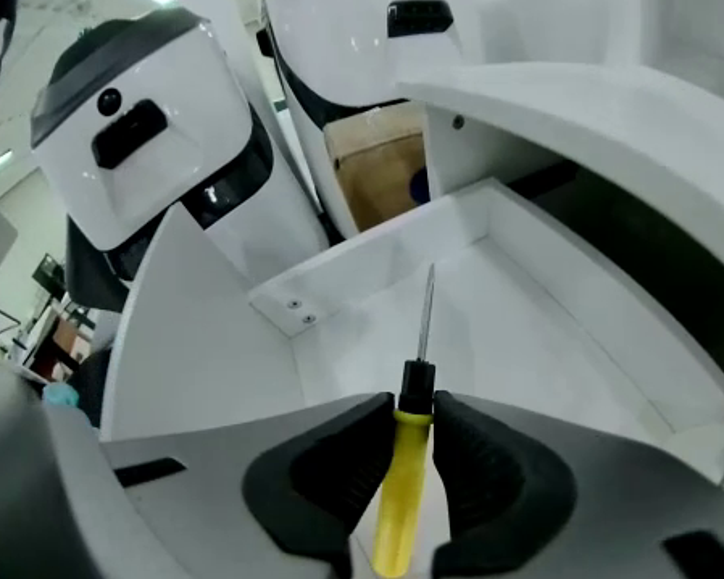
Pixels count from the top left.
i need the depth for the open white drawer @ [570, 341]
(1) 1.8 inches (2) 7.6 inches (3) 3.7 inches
(2) 7.6 inches
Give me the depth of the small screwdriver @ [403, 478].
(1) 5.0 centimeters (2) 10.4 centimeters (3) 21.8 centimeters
(2) 10.4 centimeters
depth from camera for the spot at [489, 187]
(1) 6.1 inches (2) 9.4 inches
(2) 9.4 inches
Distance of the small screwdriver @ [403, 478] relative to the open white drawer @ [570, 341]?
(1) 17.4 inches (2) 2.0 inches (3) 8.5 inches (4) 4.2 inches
(3) 8.5 inches
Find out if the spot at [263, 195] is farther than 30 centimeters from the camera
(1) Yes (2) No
(1) Yes
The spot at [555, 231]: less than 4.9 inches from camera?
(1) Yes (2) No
(2) No
